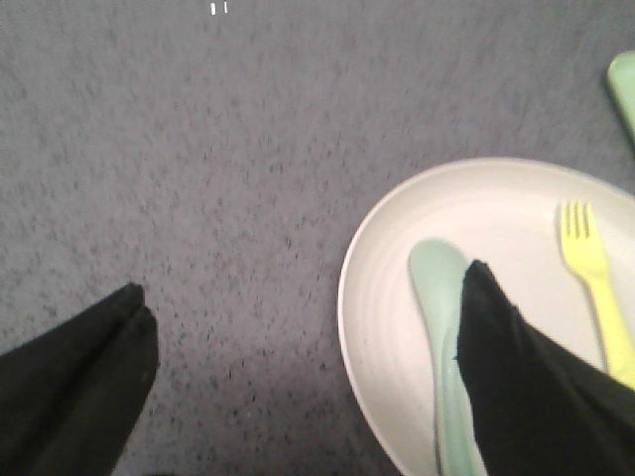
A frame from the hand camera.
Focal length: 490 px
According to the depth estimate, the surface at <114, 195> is 31.7 centimetres from the camera.
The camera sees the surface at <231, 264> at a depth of 29.5 centimetres.
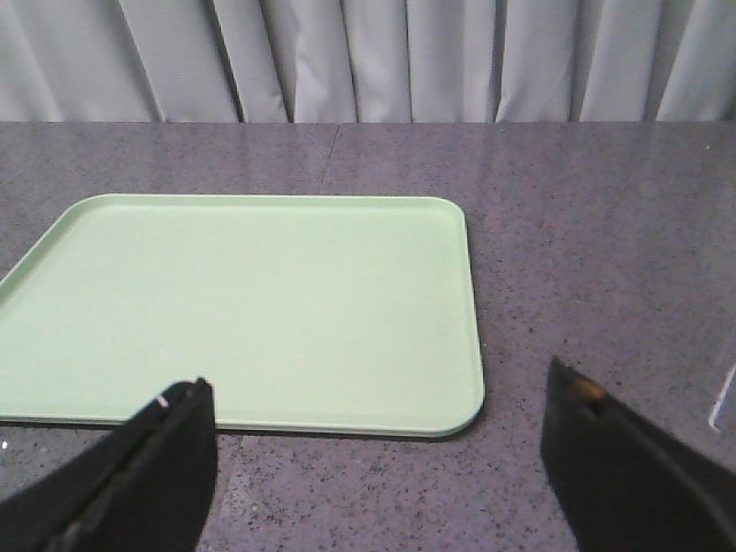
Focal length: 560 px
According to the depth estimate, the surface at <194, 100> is 72.8 centimetres from the camera.
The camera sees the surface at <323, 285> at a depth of 45.6 centimetres.
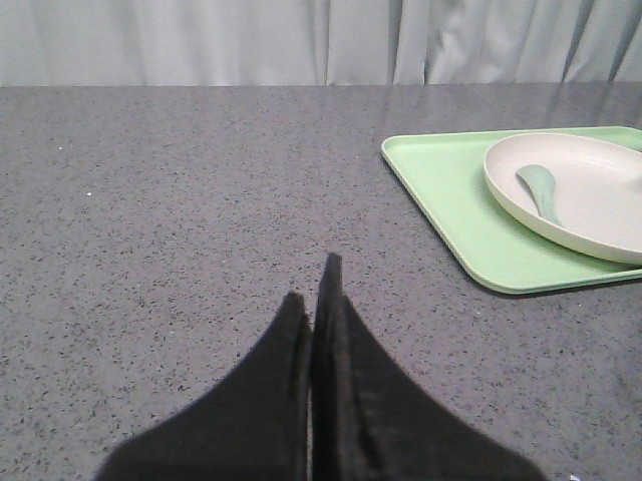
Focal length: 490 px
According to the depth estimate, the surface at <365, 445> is 6.6 centimetres from the camera.
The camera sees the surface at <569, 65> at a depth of 85.0 centimetres.
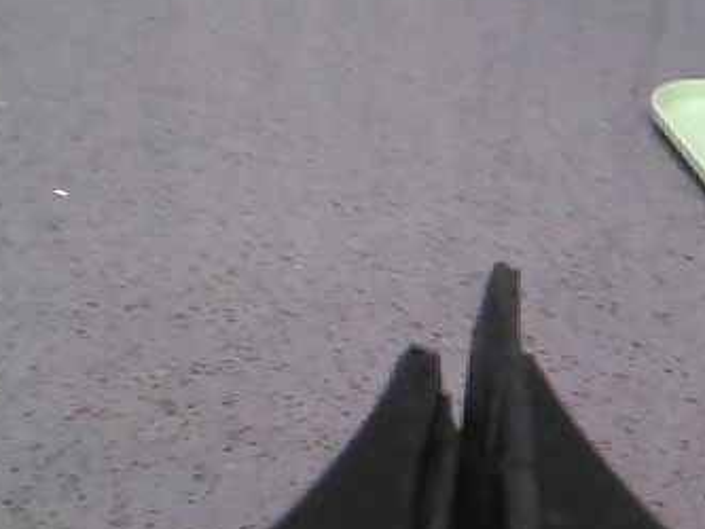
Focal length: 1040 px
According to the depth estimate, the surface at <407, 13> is 70.3 centimetres from the camera.
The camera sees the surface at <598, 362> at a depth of 39.3 centimetres.
